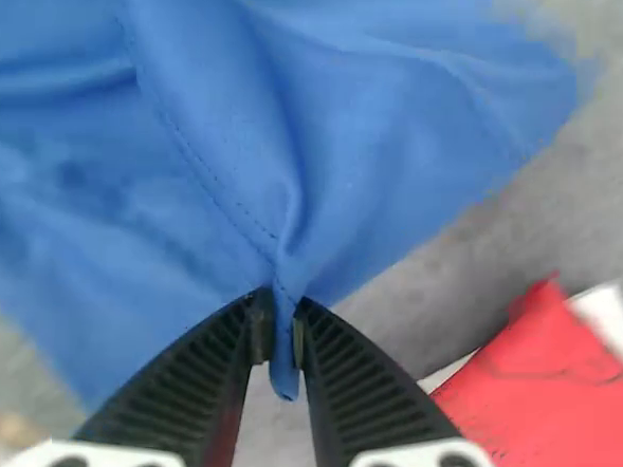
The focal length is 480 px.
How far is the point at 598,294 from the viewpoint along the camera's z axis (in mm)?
242

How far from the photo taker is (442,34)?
0.623 feet

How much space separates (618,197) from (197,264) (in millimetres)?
208

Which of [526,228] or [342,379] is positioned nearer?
[342,379]

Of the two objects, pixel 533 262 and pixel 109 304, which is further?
pixel 533 262

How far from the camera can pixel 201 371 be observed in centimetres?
10.0

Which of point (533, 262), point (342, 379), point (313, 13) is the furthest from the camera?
point (533, 262)

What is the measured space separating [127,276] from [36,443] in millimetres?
131

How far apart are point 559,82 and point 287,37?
120mm

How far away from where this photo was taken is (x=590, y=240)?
0.245 meters

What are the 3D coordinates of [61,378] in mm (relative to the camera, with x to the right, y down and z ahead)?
(-124, 72, 239)

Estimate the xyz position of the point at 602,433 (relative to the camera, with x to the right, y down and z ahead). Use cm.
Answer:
(15.3, 10.5, 25.0)

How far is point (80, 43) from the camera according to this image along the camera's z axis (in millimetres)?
187

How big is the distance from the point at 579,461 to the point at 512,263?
0.114 m

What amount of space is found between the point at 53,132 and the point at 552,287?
23.2 centimetres

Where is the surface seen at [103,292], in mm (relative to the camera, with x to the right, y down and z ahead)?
(-89, 25, 207)

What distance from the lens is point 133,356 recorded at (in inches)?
8.36

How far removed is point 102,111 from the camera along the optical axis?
7.68 inches

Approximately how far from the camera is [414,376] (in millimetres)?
265

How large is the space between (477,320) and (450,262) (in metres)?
0.040

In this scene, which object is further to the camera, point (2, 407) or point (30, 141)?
point (2, 407)

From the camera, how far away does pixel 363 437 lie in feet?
0.274

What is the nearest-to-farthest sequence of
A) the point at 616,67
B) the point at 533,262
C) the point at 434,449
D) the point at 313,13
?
the point at 434,449, the point at 313,13, the point at 616,67, the point at 533,262
